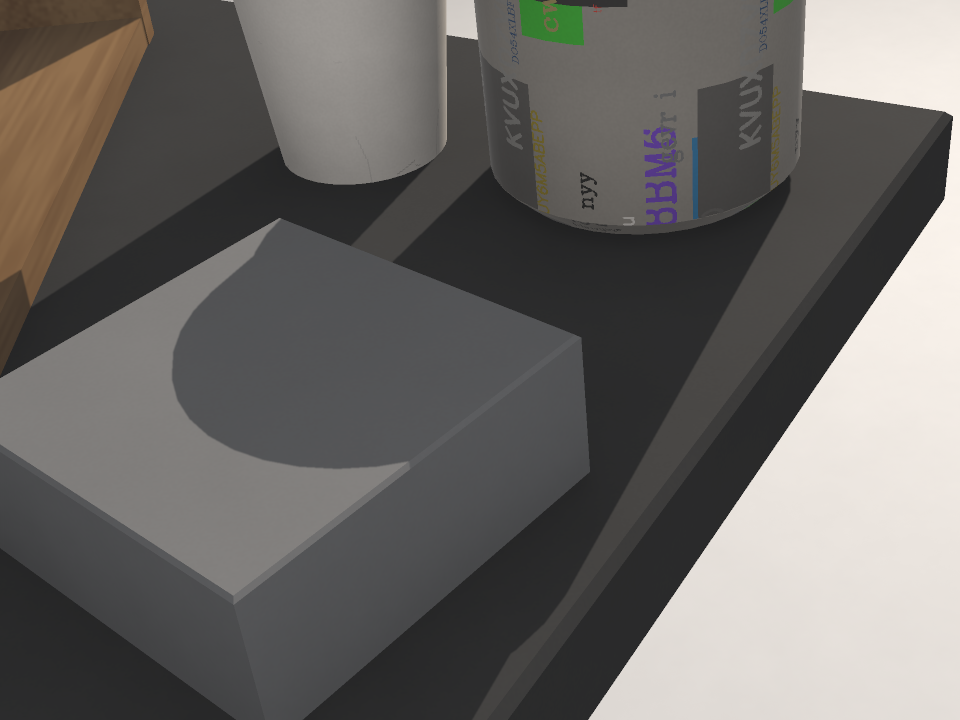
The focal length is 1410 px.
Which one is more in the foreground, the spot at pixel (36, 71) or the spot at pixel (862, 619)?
The spot at pixel (36, 71)

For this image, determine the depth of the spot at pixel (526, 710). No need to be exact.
24cm

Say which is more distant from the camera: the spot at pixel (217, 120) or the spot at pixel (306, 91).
The spot at pixel (217, 120)

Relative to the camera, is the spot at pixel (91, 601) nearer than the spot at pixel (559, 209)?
Yes

